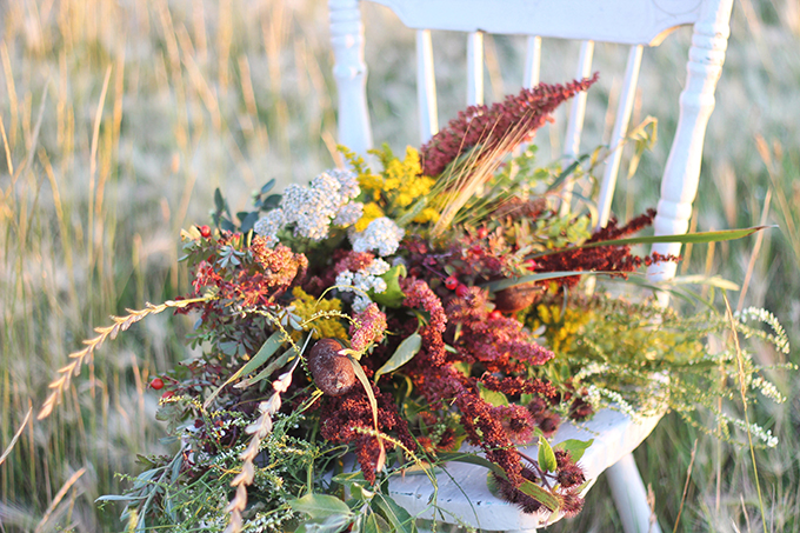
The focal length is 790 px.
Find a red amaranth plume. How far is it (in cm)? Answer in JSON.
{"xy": [498, 122], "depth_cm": 81.4}
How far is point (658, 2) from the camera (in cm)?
85.1
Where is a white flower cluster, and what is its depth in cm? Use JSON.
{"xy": [314, 207], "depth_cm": 76.8}
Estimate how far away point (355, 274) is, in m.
0.765
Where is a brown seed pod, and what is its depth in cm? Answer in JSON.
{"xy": [331, 367], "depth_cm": 68.2}
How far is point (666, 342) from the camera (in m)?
0.893
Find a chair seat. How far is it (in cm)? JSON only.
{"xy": [505, 514], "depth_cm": 73.1}
